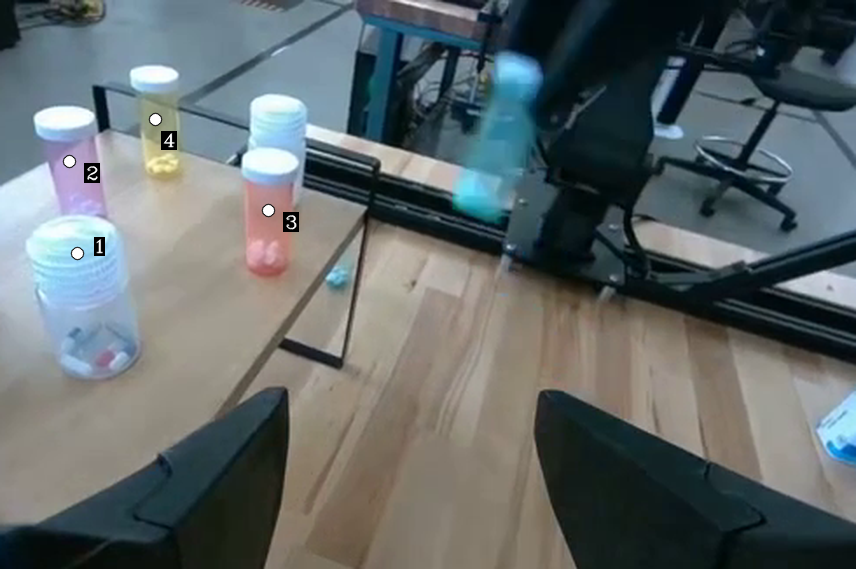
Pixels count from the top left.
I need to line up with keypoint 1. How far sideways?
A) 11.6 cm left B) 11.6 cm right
A
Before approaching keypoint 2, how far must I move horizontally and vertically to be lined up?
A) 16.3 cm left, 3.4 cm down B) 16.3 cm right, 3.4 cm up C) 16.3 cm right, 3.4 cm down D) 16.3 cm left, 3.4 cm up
D
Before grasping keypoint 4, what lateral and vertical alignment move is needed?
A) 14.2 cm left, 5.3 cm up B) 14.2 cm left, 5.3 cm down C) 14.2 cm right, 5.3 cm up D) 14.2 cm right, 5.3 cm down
A
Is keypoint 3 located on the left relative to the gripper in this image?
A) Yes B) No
A
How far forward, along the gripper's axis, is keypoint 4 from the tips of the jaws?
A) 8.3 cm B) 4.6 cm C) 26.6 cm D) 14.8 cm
C
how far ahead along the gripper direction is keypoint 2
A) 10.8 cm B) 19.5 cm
B
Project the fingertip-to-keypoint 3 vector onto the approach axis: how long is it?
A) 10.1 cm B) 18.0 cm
B
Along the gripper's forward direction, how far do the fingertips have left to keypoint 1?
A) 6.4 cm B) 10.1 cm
B
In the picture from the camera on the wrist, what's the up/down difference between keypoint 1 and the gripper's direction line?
0.9 cm up
